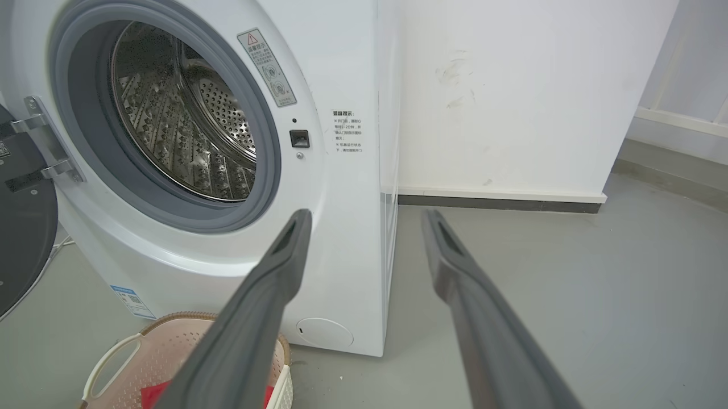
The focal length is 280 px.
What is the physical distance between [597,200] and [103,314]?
4.932 ft

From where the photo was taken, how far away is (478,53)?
755 mm

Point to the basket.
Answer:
(136,346)

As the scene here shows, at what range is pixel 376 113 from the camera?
293 mm

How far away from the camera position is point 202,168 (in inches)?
28.58

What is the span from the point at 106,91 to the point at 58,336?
67.1 cm

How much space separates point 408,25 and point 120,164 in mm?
717

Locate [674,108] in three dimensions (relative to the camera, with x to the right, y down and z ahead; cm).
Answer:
(126.9, -37.0, 106.5)

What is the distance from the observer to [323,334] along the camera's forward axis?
1.807 ft

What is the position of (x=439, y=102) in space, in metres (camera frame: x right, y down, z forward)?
(0.236, -0.295, 0.844)

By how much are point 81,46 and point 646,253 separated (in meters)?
1.311

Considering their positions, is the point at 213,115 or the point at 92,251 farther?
the point at 213,115

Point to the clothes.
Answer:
[157,392]

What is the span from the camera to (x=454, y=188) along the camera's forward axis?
0.989m

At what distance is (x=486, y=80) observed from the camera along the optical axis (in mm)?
787

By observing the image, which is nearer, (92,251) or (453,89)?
(92,251)

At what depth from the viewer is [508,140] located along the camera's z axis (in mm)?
863

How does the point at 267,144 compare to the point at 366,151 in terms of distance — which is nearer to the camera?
the point at 366,151

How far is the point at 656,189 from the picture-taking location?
1037 mm

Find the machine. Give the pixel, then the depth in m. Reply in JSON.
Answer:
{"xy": [352, 170], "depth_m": 0.334}
